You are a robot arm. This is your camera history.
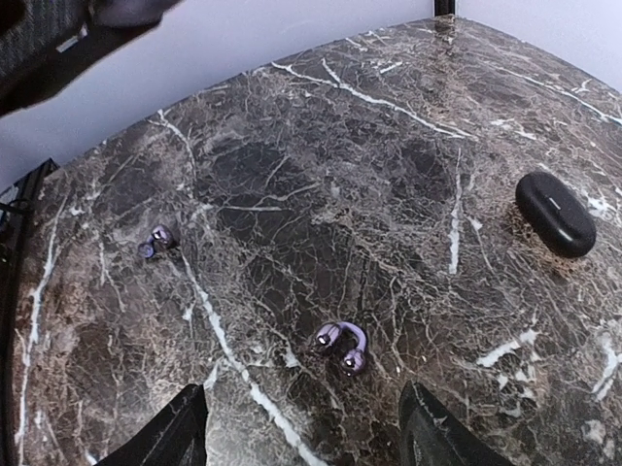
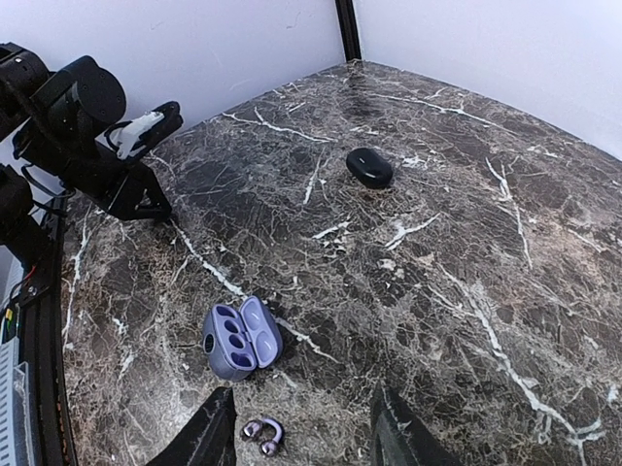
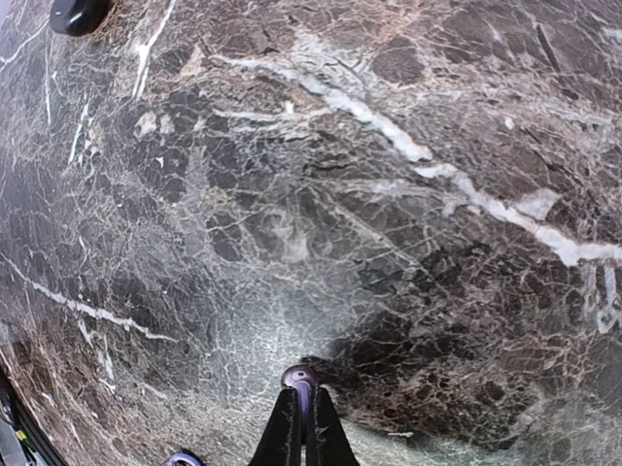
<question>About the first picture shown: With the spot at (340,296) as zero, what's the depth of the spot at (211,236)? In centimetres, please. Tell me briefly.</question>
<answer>The spot at (211,236) sits 4.7 cm further back.</answer>
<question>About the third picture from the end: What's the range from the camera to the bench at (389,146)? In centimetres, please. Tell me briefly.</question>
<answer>Looks like 25.3 cm.</answer>
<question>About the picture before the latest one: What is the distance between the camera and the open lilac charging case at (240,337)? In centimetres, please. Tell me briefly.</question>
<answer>Approximately 23.9 cm.</answer>
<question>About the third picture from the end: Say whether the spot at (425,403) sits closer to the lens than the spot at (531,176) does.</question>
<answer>yes</answer>
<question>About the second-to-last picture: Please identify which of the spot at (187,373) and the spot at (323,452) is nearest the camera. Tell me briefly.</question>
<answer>The spot at (323,452).</answer>
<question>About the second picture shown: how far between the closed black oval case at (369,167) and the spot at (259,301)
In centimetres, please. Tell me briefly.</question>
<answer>The distance is about 18.9 cm.</answer>
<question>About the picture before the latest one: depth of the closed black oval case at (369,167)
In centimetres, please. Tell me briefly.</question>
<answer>It's 35.2 cm away.</answer>
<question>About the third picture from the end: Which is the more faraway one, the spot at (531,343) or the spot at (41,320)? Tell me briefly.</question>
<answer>The spot at (41,320) is farther.</answer>
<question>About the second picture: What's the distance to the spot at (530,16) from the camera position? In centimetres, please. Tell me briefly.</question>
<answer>Around 33.9 cm.</answer>
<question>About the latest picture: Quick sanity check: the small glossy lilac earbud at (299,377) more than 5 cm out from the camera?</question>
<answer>yes</answer>
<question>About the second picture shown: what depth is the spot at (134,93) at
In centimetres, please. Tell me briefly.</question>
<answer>Roughly 55.2 cm.</answer>
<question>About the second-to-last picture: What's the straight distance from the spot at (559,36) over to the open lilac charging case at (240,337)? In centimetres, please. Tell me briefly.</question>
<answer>It's about 55.5 cm.</answer>
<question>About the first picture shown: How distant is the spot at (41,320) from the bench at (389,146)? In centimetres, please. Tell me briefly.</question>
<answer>Somewhere around 31.8 cm.</answer>
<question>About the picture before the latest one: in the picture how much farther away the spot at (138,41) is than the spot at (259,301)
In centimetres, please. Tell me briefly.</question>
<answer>The spot at (138,41) sits 24.2 cm further back.</answer>
